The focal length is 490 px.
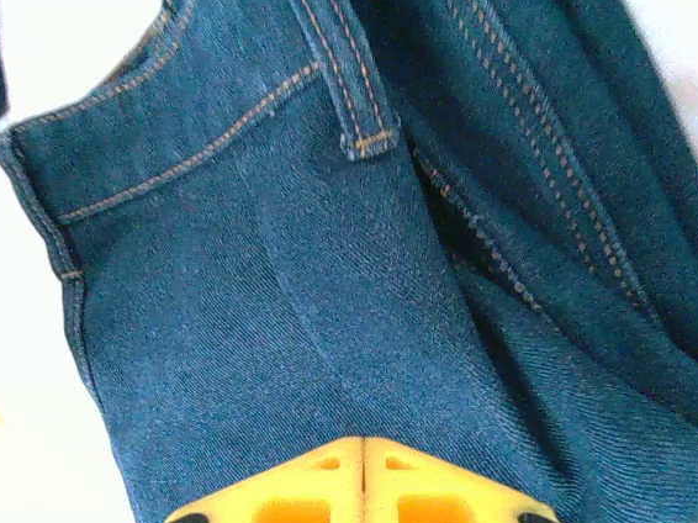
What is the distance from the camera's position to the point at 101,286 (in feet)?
0.66

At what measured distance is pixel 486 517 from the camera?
6.2 cm

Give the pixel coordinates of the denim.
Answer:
(274, 262)

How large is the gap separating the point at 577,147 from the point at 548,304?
0.04 meters

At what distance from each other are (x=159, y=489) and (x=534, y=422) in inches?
5.62

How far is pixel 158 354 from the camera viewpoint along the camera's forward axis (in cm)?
18.5

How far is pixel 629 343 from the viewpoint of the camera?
0.12 meters

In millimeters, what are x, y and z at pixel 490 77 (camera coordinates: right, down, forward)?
(38, -49, 130)

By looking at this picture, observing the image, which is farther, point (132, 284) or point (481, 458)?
point (132, 284)

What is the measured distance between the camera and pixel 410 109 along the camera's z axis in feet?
0.46

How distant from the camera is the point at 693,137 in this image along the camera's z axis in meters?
0.12

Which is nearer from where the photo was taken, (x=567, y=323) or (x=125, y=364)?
(x=567, y=323)

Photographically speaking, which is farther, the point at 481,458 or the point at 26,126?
the point at 26,126

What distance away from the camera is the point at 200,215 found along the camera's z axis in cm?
17.7

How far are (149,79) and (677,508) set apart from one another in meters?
0.20

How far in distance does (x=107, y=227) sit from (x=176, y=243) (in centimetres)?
3.6

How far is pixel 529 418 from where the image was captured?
0.403ft

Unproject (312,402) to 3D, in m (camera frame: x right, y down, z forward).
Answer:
(-0.012, 0.048, 0.162)
